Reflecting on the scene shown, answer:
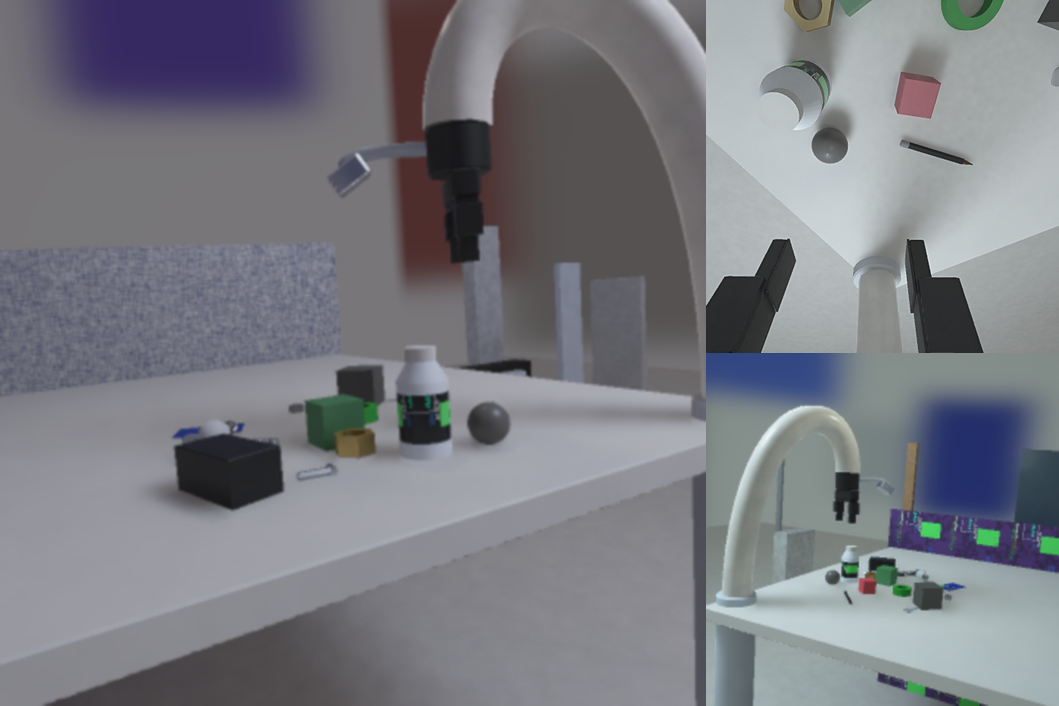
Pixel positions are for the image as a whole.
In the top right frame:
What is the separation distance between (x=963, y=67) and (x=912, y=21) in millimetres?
72

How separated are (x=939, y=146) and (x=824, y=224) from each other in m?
0.215

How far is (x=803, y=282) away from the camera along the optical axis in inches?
60.32

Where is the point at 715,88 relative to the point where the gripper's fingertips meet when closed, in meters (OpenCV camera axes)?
(-0.166, -0.139, 0.119)

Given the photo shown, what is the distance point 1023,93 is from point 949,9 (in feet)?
0.439

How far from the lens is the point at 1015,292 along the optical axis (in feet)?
5.682

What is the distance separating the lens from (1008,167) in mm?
329

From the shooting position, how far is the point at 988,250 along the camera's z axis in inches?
16.78

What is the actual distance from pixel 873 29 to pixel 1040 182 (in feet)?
1.018

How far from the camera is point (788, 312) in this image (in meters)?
1.731

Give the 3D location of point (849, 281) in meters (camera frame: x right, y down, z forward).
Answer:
(-0.228, 0.712, 1.553)

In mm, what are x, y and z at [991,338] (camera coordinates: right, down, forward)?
(994, 1489, 2138)

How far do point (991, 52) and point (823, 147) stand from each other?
206 millimetres

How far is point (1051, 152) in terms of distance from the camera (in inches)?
12.56

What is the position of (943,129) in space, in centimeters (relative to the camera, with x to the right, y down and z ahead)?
(7.6, -6.0, 29.2)

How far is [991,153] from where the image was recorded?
315mm

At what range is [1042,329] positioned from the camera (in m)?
2.081

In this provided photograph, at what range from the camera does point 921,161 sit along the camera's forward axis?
1.035 ft

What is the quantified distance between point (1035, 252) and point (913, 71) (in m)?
1.661
